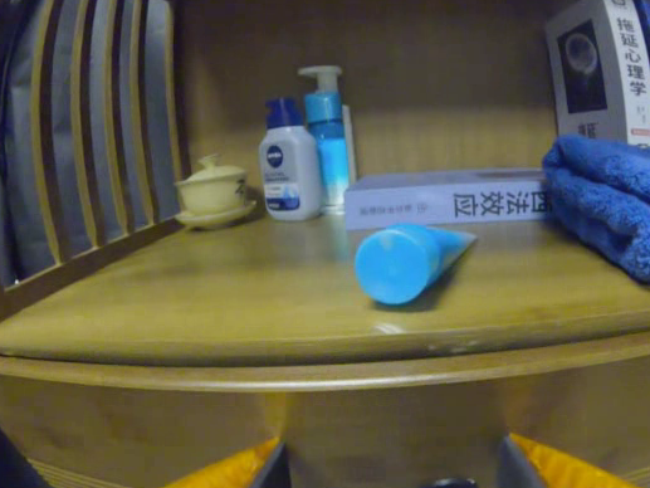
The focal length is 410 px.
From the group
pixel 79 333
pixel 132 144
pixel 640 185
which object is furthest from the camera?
pixel 132 144

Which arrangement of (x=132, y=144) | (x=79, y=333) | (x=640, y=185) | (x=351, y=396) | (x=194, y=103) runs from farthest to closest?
(x=194, y=103) → (x=132, y=144) → (x=79, y=333) → (x=640, y=185) → (x=351, y=396)

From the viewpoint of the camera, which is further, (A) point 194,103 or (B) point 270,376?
(A) point 194,103

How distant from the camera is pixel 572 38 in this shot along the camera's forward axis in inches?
12.34

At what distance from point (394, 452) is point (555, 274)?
0.378ft

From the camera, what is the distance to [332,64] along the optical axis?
1.429 ft

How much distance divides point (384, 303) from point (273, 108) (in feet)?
0.945

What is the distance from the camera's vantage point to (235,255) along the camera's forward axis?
28.2 cm

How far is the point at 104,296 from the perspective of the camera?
22.9cm

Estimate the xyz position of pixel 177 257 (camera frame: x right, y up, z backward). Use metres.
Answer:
(-0.116, -0.009, -0.308)

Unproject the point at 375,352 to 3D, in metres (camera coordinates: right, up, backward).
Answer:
(0.016, -0.042, -0.133)

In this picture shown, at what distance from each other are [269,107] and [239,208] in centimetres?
11.9

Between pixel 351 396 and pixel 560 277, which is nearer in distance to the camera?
pixel 351 396

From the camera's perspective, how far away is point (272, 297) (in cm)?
18.6

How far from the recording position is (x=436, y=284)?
174 millimetres

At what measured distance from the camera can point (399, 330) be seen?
136 millimetres

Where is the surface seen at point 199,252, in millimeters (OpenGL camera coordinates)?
(-99, -5, -314)

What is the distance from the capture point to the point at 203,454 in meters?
0.135

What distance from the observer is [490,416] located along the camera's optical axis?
0.379ft

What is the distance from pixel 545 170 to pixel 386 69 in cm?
24.9

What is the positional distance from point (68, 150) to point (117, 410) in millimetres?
261

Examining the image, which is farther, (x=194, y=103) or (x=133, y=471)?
(x=194, y=103)

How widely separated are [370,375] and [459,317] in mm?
41
